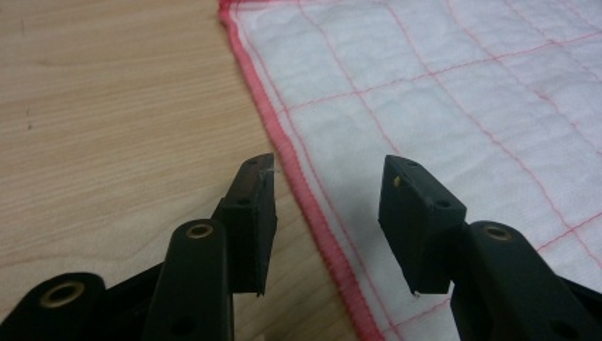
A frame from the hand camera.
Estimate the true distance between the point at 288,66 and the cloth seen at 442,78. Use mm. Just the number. 81
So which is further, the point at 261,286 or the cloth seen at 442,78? cloth seen at 442,78
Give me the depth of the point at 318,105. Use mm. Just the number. 144
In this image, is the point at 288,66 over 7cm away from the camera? yep
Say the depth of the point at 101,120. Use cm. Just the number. 12.9
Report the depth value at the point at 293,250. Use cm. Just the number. 10.6
